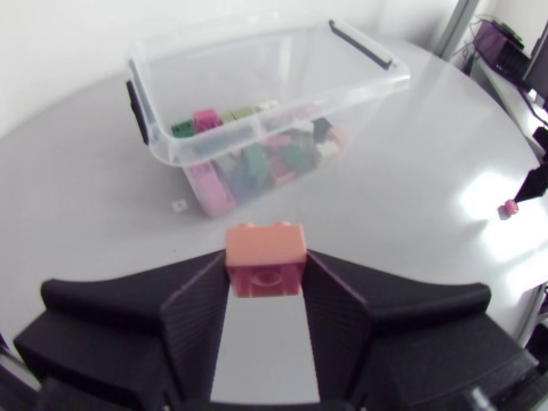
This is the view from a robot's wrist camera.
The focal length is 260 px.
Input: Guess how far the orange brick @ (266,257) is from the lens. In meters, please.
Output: I'd estimate 0.101 meters.
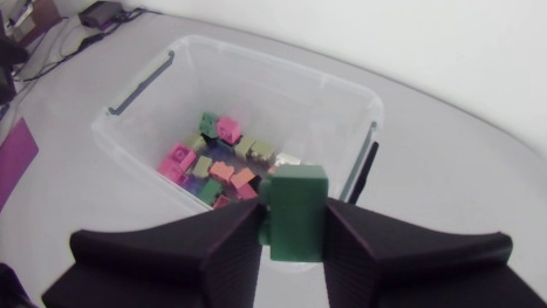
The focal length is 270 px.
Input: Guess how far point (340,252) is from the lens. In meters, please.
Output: I'd estimate 0.073 meters.
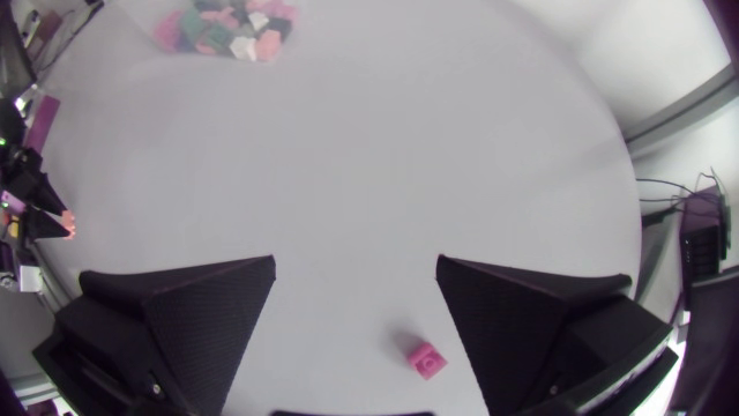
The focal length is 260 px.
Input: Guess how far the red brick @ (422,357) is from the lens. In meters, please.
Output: I'd estimate 0.238 meters.
